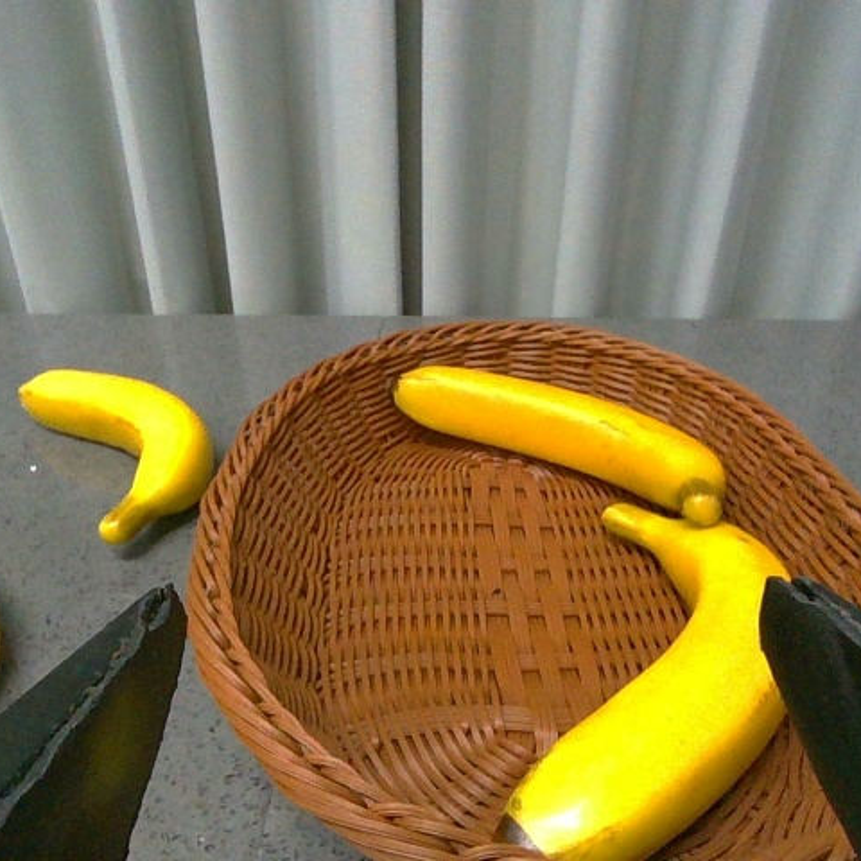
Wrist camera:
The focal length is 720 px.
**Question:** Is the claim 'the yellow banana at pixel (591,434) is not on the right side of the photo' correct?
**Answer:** no

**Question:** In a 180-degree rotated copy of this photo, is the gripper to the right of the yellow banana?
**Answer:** yes

